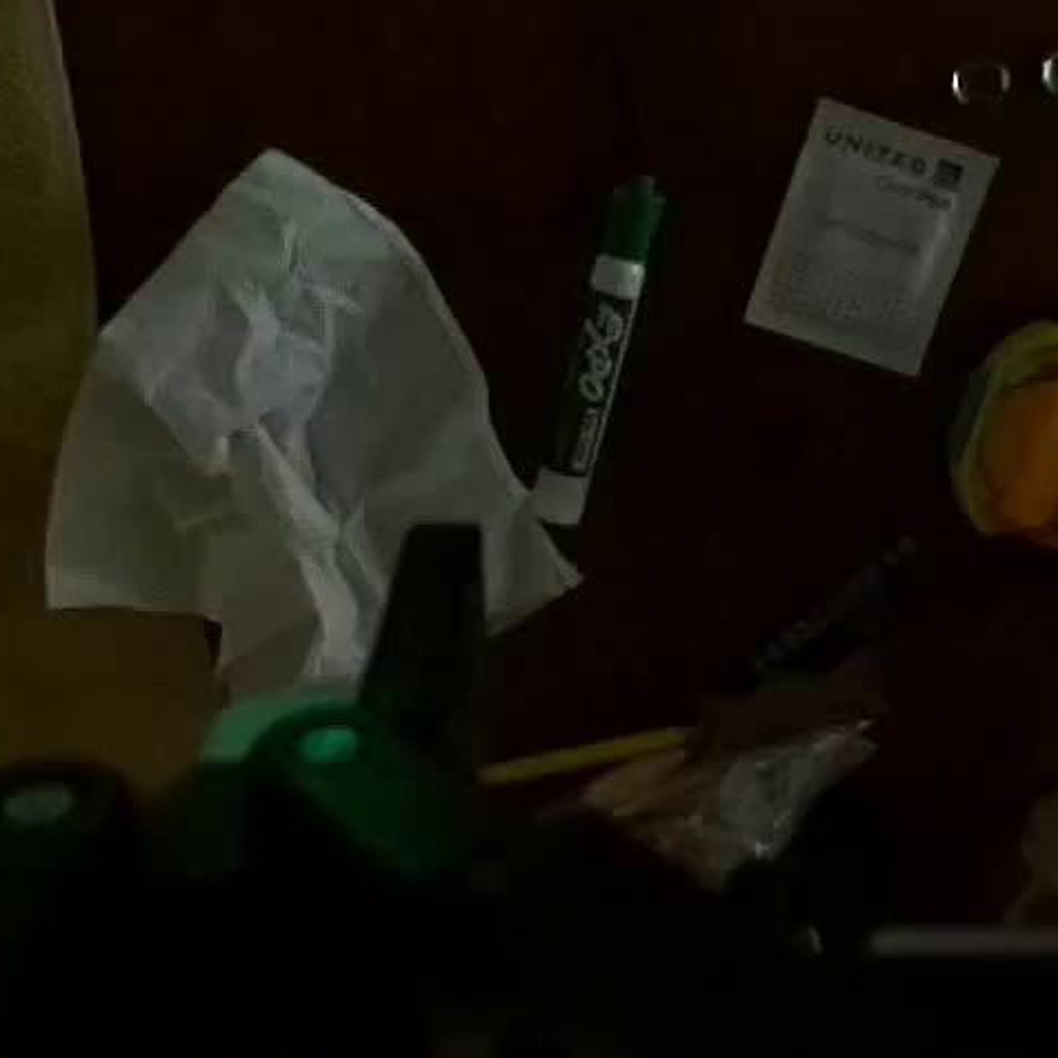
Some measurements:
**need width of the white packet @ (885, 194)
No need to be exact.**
about 6 centimetres

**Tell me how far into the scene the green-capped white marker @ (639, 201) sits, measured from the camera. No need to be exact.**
about 54 centimetres

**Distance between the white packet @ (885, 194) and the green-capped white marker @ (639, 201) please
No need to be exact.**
about 8 centimetres

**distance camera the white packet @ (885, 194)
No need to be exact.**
about 55 centimetres

